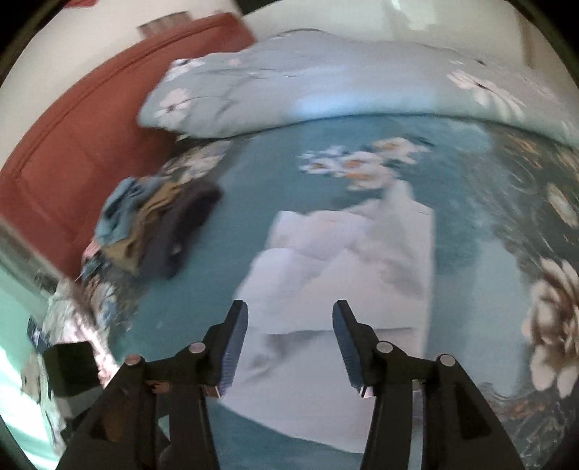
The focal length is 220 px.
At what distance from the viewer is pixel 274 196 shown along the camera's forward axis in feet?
1.220

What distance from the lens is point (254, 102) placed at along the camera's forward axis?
55.7 centimetres

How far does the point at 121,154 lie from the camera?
637mm

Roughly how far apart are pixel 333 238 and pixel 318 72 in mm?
672

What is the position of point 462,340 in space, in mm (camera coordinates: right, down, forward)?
(162, 85, 149)

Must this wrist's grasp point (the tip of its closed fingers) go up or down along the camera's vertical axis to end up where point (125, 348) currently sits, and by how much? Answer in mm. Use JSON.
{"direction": "down", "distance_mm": 151}

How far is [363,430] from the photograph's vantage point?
0.138m

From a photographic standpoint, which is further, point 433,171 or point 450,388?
point 433,171

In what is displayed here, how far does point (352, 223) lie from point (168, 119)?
2.386 ft

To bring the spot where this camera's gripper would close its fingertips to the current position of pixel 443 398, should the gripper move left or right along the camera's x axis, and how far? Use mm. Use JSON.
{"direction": "right", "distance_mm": 49}

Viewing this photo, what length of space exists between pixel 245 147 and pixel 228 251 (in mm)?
333

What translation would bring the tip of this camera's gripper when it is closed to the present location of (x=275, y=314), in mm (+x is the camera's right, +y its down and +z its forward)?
(-13, 22, 68)

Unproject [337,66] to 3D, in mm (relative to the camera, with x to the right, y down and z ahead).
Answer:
(163, -622, 554)

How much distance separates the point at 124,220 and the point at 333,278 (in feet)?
1.187

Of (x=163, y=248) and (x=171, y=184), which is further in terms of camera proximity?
(x=171, y=184)

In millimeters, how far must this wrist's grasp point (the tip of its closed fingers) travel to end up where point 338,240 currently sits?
124

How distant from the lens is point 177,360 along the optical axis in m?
0.069

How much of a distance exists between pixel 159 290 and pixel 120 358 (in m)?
0.172

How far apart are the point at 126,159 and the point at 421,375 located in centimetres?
101.1

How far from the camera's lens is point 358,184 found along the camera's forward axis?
1.028ft

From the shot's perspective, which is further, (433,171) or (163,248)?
(163,248)

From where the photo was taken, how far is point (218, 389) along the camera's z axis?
0.063m

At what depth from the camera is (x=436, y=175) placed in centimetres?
26.1

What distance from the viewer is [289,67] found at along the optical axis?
0.668 metres

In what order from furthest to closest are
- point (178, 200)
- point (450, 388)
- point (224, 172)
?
1. point (224, 172)
2. point (178, 200)
3. point (450, 388)

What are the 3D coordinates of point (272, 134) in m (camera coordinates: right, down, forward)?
(-0.043, -0.296, 0.518)

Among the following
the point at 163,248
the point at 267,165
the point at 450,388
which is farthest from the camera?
the point at 267,165
